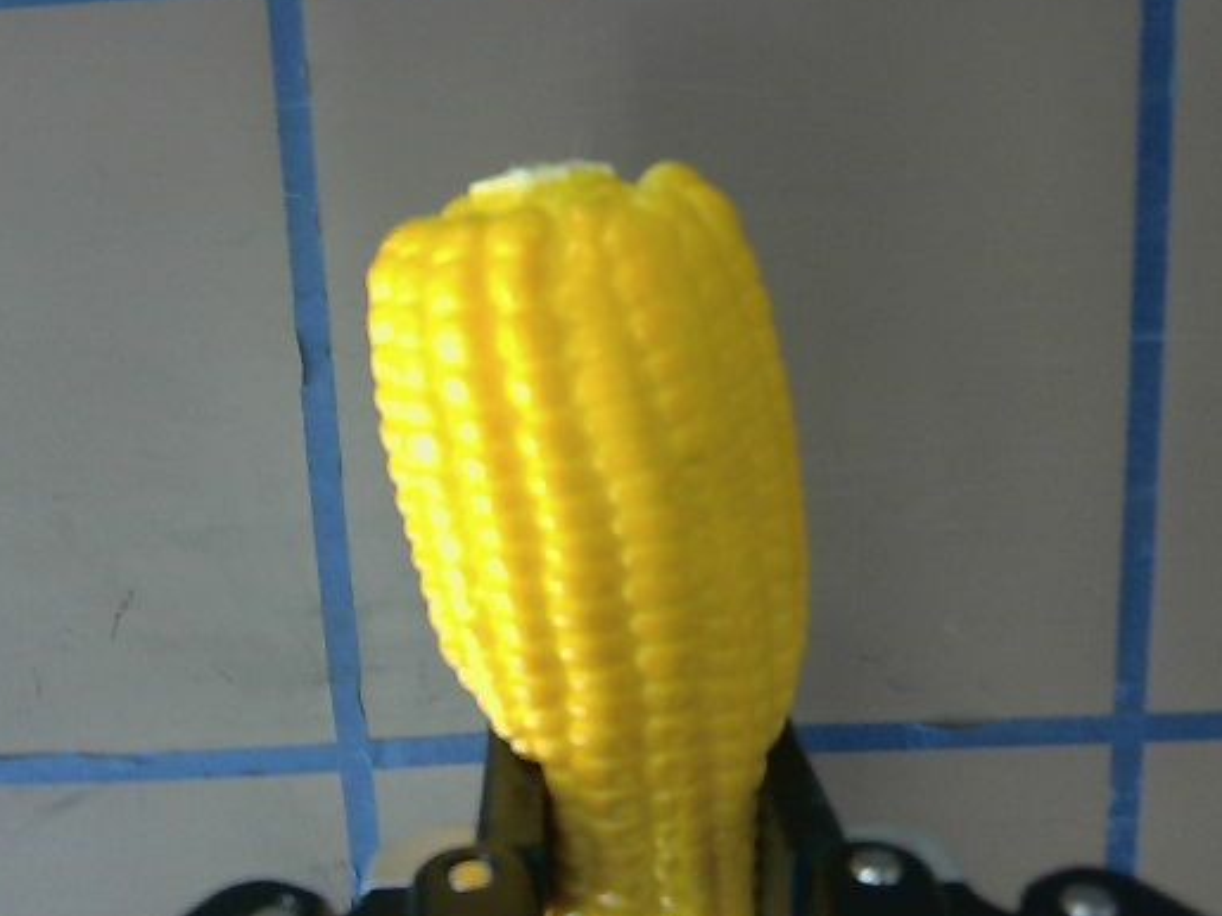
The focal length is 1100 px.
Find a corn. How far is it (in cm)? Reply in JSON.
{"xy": [589, 442], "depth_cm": 12.0}
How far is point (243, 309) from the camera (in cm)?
32.4
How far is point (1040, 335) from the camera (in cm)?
31.5
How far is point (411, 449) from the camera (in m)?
0.129
